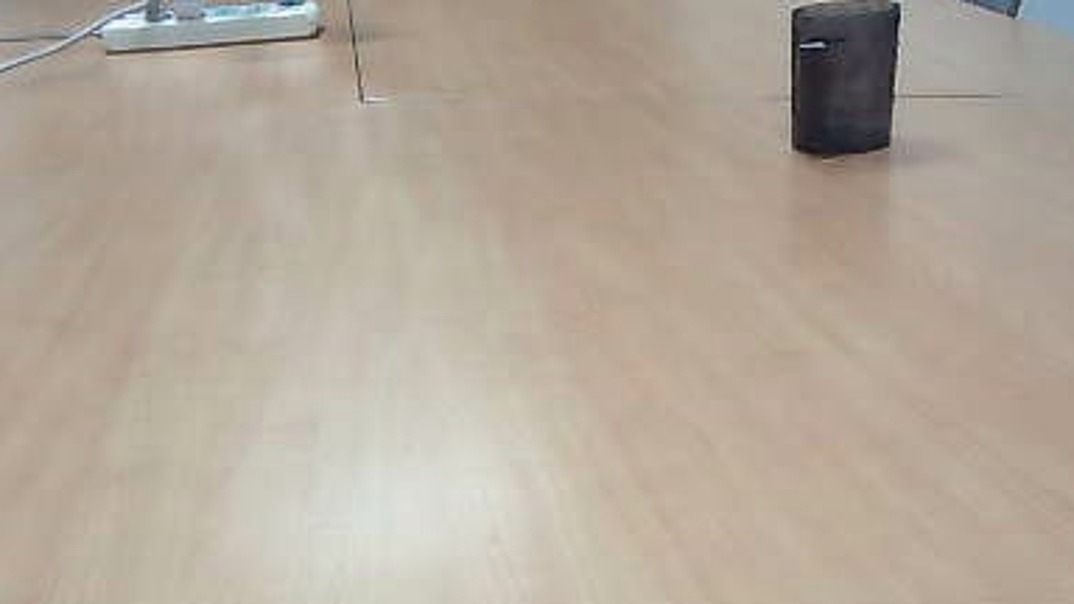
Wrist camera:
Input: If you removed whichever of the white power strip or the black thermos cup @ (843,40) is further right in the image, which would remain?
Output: the white power strip
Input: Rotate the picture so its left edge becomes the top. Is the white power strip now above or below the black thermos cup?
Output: above
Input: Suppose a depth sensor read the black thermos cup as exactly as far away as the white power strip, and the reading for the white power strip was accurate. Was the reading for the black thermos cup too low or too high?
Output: too high
